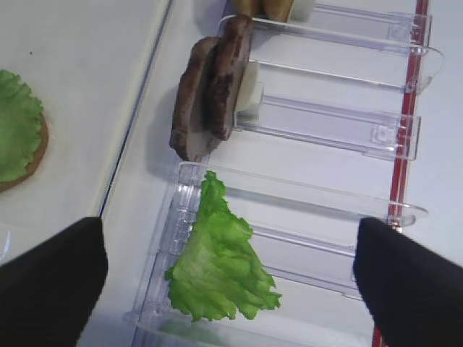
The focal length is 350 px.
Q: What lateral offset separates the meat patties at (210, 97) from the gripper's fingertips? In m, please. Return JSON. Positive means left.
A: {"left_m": 0.014}
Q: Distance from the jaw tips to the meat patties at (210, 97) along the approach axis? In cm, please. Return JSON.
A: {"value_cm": 12.7}
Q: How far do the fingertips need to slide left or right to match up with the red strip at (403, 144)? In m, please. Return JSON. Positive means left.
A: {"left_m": -0.143}
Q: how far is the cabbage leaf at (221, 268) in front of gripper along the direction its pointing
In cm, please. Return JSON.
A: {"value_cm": 7.6}
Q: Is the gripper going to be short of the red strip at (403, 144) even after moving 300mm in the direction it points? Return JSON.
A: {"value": false}
